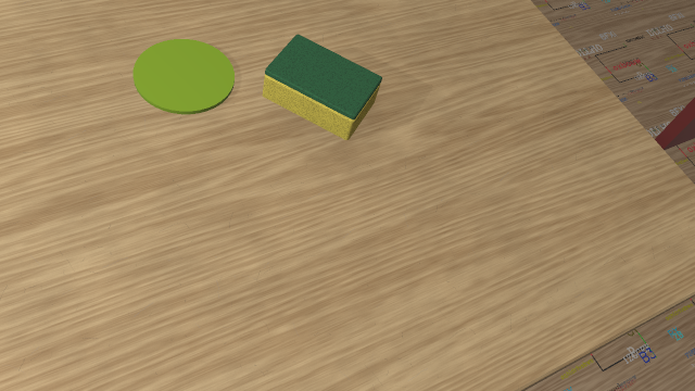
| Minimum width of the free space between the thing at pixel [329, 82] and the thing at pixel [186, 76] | 1.1 in |
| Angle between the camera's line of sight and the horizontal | 55° |
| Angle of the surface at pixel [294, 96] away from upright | 1° |
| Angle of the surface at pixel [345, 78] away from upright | 90° |
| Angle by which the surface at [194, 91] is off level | 0° |
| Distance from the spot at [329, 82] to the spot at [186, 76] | 5.1 in |
